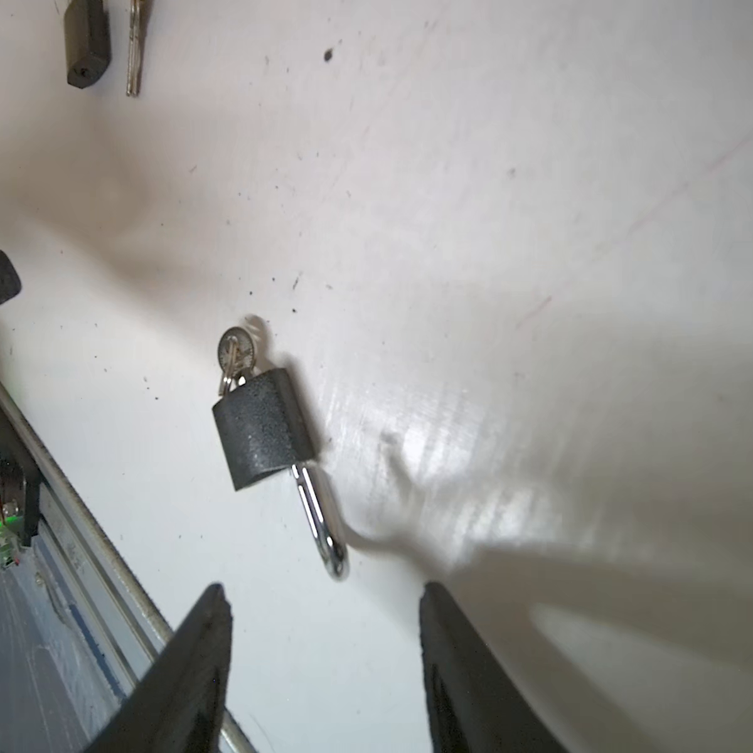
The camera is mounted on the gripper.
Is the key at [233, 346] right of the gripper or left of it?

left

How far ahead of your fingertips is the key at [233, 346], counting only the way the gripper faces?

73 mm

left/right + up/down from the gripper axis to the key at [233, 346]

left: 30 mm, up: 27 mm

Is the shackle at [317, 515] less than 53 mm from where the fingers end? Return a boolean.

true

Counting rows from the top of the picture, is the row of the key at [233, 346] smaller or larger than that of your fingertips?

smaller

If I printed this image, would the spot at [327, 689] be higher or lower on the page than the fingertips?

lower

